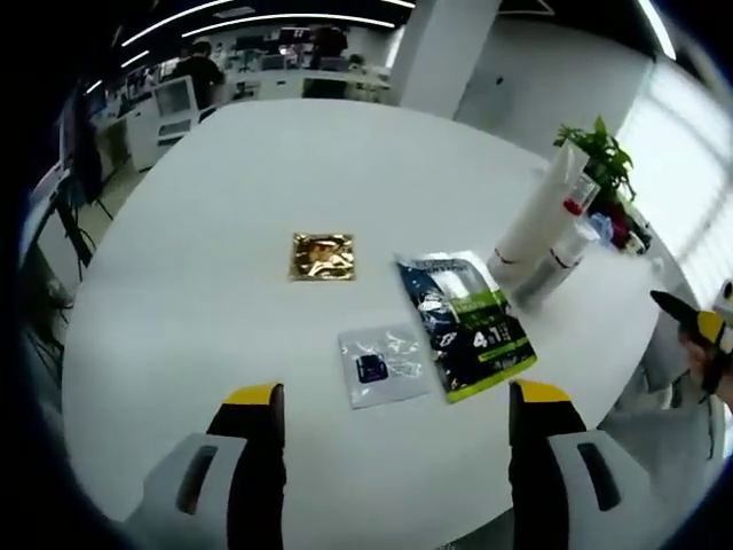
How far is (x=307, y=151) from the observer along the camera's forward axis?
1.257 feet

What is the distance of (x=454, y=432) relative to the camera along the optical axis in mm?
161

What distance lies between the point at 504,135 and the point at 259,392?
3.177 metres

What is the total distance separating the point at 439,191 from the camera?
388mm

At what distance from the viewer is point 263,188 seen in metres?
0.287

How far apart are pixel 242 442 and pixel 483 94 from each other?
3573mm

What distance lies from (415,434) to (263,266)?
20.0 centimetres

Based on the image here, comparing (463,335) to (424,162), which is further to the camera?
(424,162)

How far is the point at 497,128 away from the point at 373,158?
2.863 meters

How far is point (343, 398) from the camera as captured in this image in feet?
0.529

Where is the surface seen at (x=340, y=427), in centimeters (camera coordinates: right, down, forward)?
(-3.5, 10.3, 14.7)

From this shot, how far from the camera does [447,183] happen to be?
0.419m

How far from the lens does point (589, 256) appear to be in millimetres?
446

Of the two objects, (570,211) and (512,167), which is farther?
(512,167)

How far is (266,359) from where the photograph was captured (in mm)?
163

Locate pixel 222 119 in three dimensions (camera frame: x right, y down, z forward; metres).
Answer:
(-0.498, -0.482, 0.466)

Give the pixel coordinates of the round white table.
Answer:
[172,298]

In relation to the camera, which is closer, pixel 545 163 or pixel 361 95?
pixel 545 163
